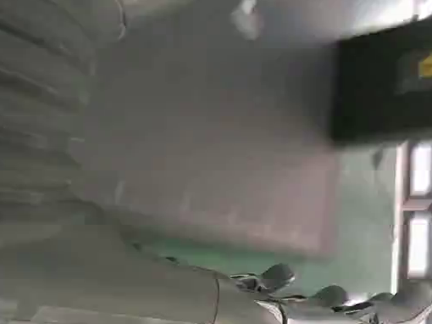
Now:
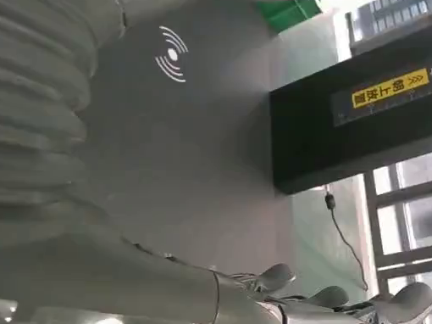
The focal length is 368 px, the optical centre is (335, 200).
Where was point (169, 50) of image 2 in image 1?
[244, 1]
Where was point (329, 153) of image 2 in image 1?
[386, 120]
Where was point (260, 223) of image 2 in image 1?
[311, 181]
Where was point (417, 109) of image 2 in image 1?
out of view
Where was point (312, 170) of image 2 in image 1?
[368, 134]
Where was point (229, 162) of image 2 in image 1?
[289, 121]
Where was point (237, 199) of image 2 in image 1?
[293, 159]
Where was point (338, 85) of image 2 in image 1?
[407, 46]
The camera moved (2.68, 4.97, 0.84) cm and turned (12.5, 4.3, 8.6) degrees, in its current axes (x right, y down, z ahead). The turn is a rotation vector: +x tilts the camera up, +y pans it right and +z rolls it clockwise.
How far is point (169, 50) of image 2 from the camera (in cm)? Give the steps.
Match in image 1: (244, 1)
Lens distortion: small
Corrected for the turn = (244, 1) rotated by (-12.5, -4.3, -8.6) degrees = (202, 108)
Disparity in y = 108 − 50 = 58 px
Pixels from centre = 108 − 200 = -92 px
Depth = (focal length × move down − pixels from centre × move ahead) ÷ disparity = (368 × 4.97 − (-92) × 0.84) ÷ 58 = (1828.96 − (-77.28)) ÷ 58 = 1906.24 ÷ 58 = 32.9 cm
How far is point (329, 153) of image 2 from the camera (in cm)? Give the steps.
Match in image 1: (386, 120)
Lens distortion: small
Corrected for the turn = (386, 120) rotated by (-12.5, -4.3, -8.6) degrees = (351, 197)
Disparity in y = 197 − 153 = 44 px
Pixels from centre = 197 − 200 = -3 px
Depth = (focal length × move down − pixels from centre × move ahead) ÷ disparity = (368 × 4.97 − (-3) × 0.84) ÷ 44 = (1828.96 − (-2.52)) ÷ 44 = 1831.48 ÷ 44 = 41.6 cm
